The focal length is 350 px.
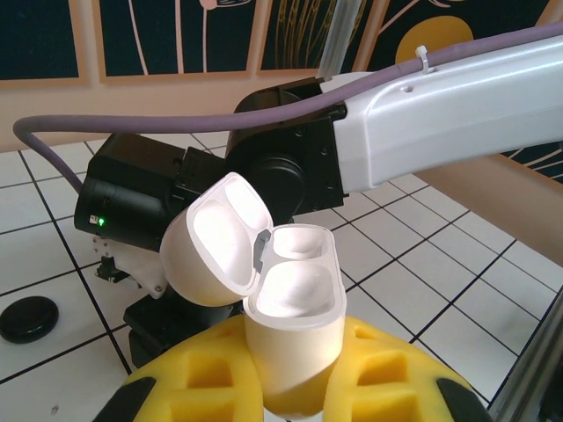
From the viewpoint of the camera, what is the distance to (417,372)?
0.210ft

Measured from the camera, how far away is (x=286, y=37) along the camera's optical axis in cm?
81.0

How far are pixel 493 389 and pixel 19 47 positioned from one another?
775mm

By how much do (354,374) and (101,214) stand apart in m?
0.19

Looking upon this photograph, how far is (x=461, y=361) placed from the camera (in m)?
0.42

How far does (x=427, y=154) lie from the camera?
19.4 centimetres

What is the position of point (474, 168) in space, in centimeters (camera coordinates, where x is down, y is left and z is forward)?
(-9.8, -42.9, 76.0)

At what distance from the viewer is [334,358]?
69 mm

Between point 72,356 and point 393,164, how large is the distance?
0.34 metres

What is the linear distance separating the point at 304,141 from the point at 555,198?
71.5cm

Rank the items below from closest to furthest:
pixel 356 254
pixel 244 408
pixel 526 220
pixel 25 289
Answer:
pixel 244 408 → pixel 25 289 → pixel 356 254 → pixel 526 220

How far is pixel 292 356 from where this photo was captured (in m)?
0.07

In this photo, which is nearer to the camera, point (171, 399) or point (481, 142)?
point (171, 399)

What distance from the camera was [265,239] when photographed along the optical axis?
96mm

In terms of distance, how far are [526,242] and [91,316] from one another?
2.630 ft

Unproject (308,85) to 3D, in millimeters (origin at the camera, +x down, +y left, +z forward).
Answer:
(-79, -18, 214)

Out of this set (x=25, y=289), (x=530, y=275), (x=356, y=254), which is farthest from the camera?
(x=530, y=275)

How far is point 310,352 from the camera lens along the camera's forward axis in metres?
0.07

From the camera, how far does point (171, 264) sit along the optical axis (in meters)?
0.07

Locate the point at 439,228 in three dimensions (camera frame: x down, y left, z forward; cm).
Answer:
(2.8, -29.9, 65.0)

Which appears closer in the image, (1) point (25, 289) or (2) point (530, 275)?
(1) point (25, 289)

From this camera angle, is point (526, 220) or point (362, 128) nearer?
point (362, 128)
